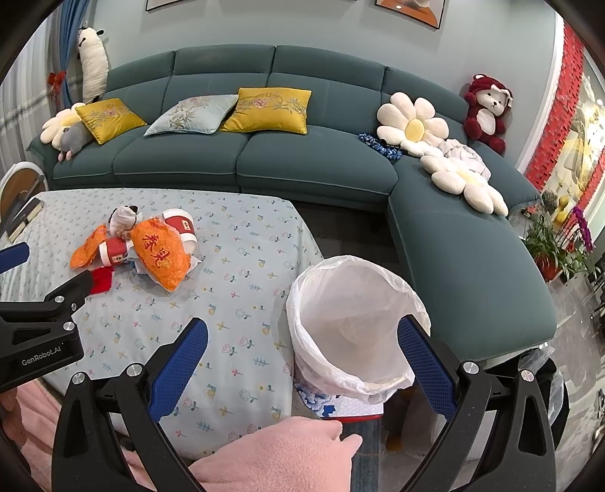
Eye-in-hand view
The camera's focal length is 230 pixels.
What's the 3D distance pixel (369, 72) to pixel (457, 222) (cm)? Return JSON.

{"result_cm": 114.0}

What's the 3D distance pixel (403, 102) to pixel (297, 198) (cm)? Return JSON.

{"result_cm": 94.5}

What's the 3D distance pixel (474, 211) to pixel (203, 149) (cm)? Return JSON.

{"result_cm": 118.9}

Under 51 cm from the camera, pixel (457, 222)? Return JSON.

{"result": false}

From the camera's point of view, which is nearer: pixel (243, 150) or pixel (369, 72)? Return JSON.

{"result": "pixel (243, 150)"}

